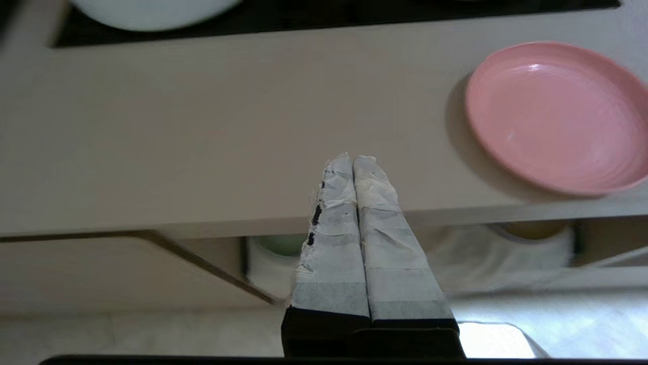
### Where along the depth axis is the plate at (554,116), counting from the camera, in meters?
About 0.375 meters.

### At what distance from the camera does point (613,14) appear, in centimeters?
About 43.8 centimeters.

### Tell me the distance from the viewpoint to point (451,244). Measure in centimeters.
About 74.9 centimeters.

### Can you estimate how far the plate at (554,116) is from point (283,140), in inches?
About 12.3 inches.

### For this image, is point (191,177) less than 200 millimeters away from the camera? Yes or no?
No.

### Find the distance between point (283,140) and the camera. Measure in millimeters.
About 378 millimeters.

